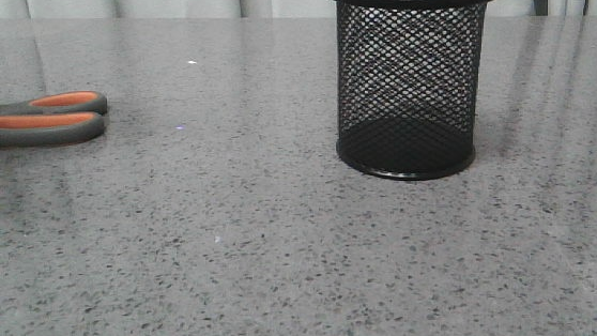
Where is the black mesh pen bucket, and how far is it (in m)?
(410, 85), 0.259 m
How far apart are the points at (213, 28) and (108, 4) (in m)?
0.136
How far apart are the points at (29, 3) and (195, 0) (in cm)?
21.0
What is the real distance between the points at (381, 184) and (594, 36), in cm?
55.6
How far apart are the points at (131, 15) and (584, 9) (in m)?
0.605
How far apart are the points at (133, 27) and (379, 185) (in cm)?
55.9
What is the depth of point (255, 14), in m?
0.716
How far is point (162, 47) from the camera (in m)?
0.725
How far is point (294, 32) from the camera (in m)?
0.681
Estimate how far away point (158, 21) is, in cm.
70.7
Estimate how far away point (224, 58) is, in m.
0.686
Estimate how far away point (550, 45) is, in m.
0.699
